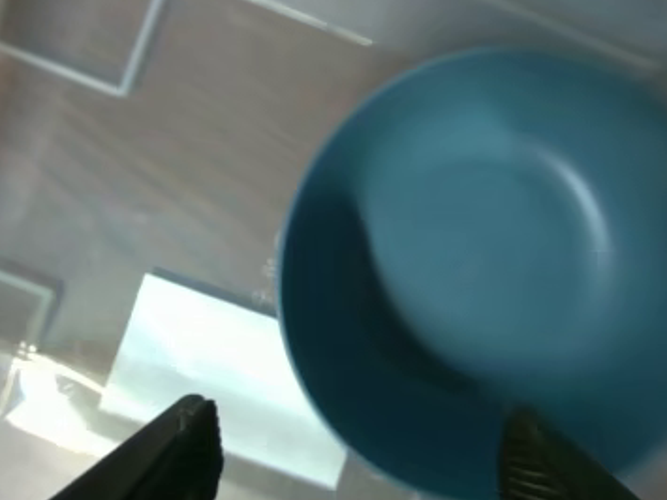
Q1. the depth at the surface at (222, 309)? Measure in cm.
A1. 30.3

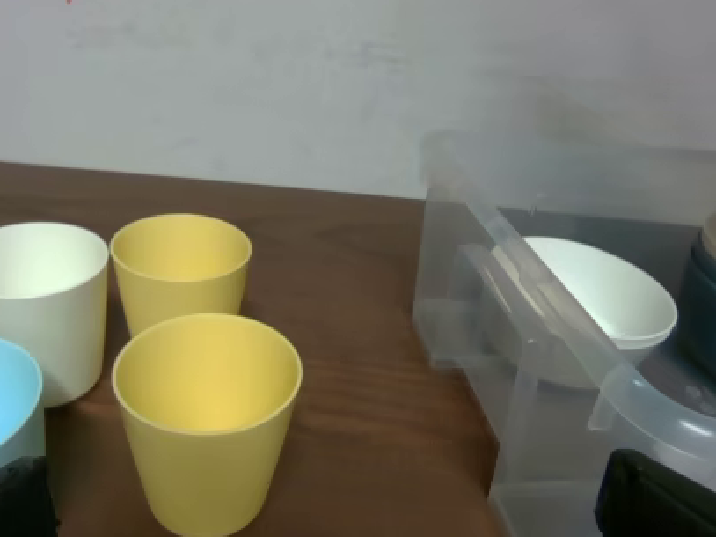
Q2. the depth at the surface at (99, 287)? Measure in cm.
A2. 28.8

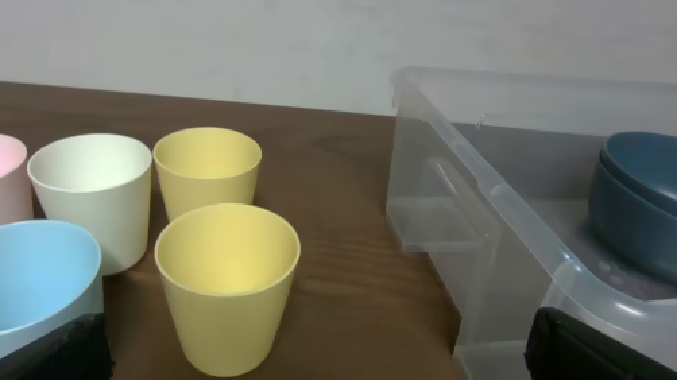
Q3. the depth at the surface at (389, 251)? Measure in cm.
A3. 38.1

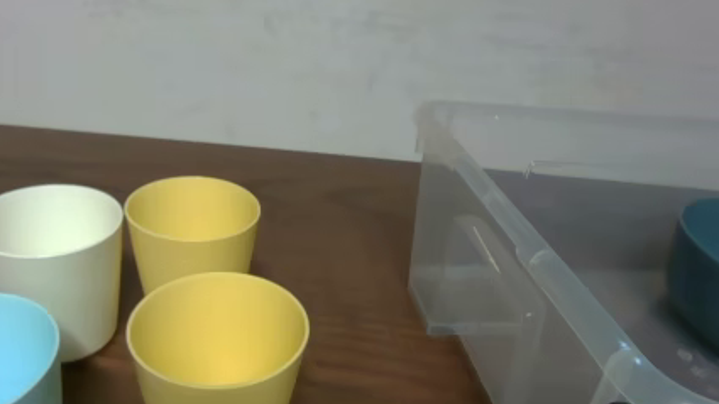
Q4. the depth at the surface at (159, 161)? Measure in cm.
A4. 54.2

